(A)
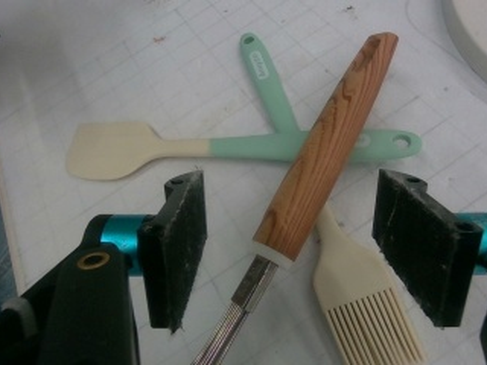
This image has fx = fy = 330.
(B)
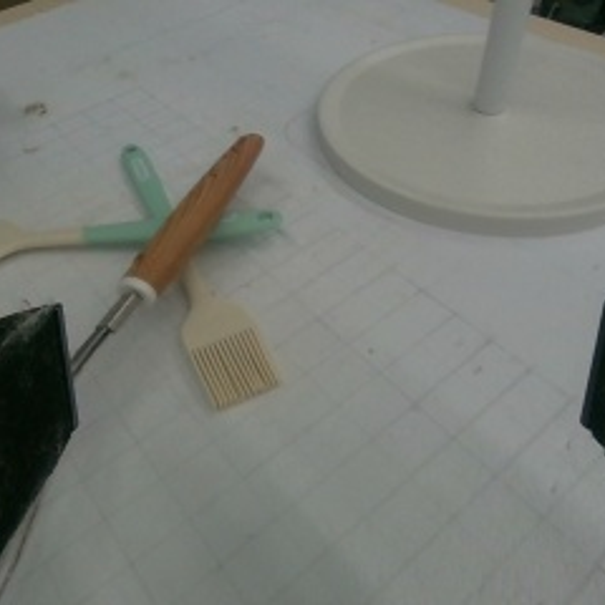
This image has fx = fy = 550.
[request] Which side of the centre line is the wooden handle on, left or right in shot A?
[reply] right
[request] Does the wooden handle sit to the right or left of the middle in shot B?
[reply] left
